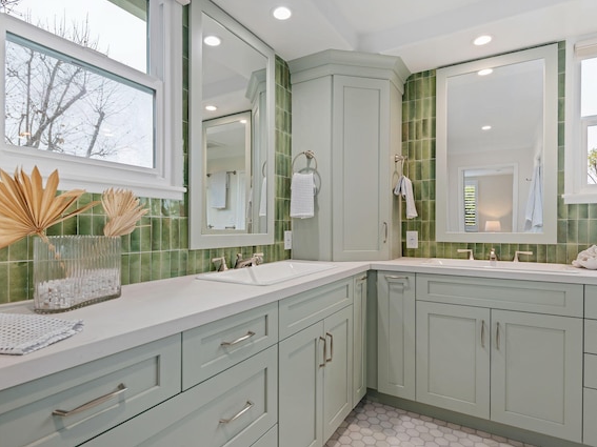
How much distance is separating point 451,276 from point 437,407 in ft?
2.67

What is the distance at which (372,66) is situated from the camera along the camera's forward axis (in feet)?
8.05

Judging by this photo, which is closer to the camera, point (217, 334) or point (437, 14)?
point (217, 334)

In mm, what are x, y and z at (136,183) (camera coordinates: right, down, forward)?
(-695, -171, 1424)

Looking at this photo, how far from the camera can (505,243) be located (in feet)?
8.08

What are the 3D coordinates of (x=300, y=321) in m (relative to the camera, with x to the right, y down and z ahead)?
(0.01, 0.43, 1.48)

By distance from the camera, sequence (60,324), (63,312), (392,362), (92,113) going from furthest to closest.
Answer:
(392,362) → (92,113) → (63,312) → (60,324)

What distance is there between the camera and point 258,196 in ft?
7.30

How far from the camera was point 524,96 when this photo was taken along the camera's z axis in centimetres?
244

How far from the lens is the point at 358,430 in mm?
1964

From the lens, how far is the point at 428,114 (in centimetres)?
273

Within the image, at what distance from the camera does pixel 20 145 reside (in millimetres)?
1094

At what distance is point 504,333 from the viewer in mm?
1921

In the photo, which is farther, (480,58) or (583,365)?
(480,58)

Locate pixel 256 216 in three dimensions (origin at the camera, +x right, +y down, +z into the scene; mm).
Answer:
(-276, -48, 2195)

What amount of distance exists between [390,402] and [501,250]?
131 cm

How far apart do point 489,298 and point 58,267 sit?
2053mm

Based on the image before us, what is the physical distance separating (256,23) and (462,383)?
2457 millimetres

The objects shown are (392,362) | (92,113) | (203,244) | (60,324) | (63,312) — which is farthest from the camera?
(392,362)

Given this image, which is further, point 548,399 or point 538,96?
point 538,96

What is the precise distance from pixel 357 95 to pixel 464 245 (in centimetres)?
137

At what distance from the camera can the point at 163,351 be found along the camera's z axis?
849mm

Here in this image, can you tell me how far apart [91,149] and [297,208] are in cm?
136
